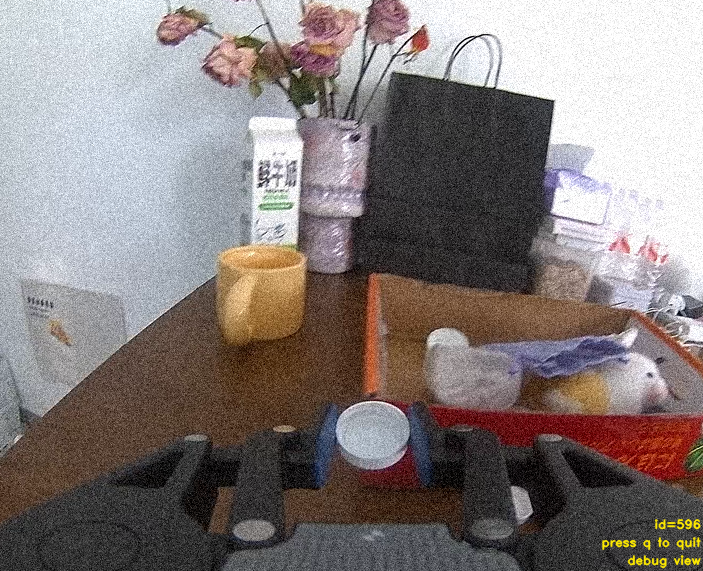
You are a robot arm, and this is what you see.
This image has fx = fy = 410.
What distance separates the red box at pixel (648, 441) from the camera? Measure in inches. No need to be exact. 8
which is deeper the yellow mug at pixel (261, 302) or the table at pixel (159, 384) yellow mug
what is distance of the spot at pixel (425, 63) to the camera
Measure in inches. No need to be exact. 24
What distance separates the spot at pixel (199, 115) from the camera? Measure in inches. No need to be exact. 27
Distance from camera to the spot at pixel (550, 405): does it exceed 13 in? No.
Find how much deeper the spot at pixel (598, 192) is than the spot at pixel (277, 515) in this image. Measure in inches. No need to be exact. 18
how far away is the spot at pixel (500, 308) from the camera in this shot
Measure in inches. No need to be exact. 16
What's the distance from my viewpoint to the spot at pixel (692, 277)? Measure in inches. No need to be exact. 23
